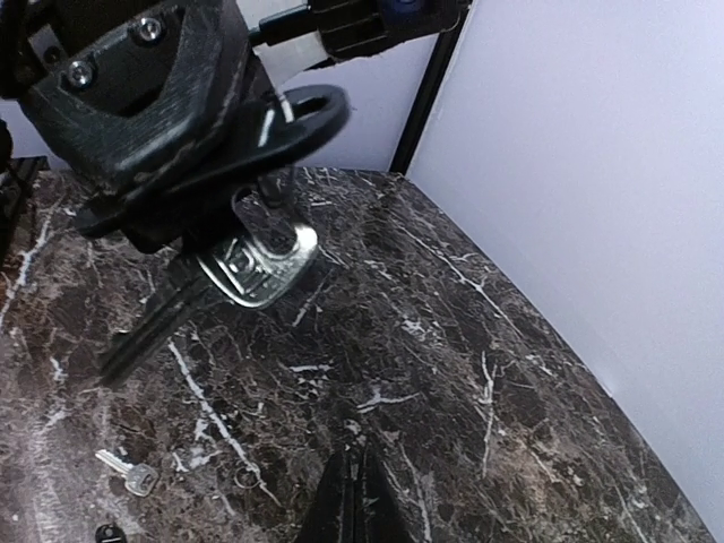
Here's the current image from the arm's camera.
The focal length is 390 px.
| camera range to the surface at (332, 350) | 38.4 centimeters |
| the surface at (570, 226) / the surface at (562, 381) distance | 23.7 centimeters |
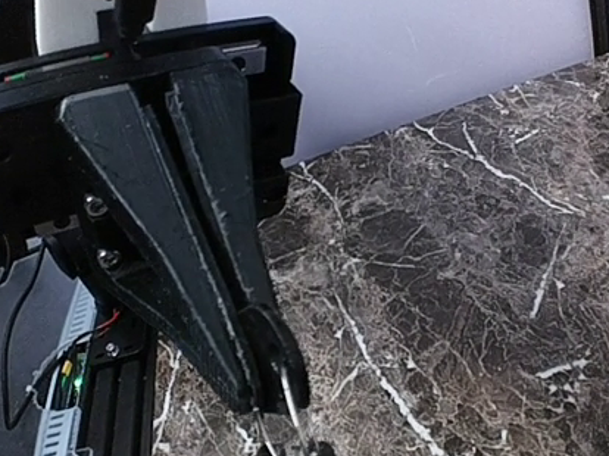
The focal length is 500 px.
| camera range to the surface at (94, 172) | 10.5 centimeters |
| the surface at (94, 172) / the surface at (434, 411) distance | 29.8 centimeters |
